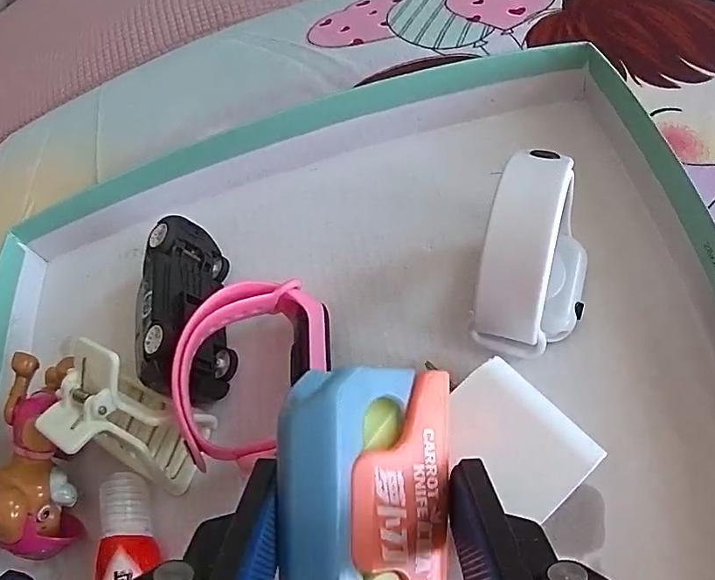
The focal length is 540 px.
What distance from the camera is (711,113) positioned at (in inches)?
7.47

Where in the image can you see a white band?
(531,258)

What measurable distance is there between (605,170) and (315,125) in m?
0.12

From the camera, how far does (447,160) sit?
215 mm

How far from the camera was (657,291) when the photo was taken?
164 mm

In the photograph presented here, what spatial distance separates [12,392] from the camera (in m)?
0.17

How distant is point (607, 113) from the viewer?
7.71 inches

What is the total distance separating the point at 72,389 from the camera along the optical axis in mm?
155

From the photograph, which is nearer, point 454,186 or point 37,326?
point 454,186

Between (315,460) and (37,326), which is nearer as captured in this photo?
(315,460)

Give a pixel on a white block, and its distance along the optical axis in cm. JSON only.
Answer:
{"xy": [526, 442], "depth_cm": 12.8}

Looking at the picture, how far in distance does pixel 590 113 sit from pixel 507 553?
0.629ft

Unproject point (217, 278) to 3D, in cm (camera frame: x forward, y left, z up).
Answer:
(20.9, 5.6, 0.5)

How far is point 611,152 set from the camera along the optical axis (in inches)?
7.76

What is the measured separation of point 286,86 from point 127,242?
0.12m

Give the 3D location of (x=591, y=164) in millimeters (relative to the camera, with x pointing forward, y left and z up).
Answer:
(197, -93, 51)

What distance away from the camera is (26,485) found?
15.2cm

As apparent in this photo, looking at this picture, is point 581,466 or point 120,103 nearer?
point 581,466

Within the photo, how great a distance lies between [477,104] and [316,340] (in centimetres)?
12.4
